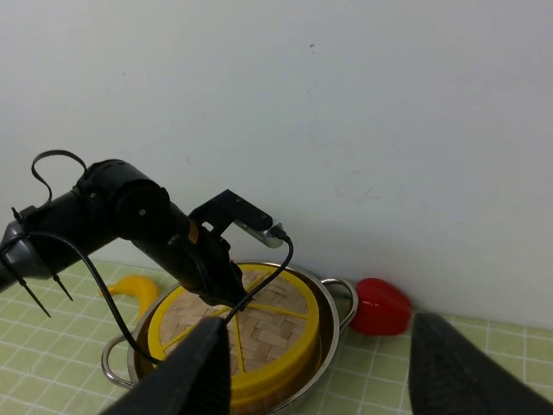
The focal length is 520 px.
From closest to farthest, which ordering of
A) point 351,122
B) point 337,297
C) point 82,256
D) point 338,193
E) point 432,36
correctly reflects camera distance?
point 82,256 → point 432,36 → point 351,122 → point 338,193 → point 337,297

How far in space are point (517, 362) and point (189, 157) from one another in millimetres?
525

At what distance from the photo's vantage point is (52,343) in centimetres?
83.8

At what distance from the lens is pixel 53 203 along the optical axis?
1.506 ft

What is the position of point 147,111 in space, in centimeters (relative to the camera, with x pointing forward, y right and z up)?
(73.3, -17.7, 13.2)

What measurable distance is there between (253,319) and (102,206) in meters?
0.29

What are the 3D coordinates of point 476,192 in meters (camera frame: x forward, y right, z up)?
(0.626, 0.242, 0.018)

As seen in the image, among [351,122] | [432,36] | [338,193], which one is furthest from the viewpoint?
[338,193]

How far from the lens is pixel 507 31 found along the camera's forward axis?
51.3 centimetres

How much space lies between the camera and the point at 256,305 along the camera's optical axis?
0.69 metres

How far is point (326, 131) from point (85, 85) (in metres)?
0.35

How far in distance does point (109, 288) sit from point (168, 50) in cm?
43.2

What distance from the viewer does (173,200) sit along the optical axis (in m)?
0.82

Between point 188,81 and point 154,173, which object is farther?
point 154,173

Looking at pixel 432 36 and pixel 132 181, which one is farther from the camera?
pixel 432 36

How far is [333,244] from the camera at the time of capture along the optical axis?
2.477 ft

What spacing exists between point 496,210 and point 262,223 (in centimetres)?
29.2

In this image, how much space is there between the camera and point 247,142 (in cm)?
70.3

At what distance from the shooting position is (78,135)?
31.83 inches

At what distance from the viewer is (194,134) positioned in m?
0.73

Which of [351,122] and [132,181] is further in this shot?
[351,122]

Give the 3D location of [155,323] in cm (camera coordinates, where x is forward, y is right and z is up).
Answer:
(70.9, -16.2, -15.5)

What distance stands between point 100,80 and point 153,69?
0.09 meters
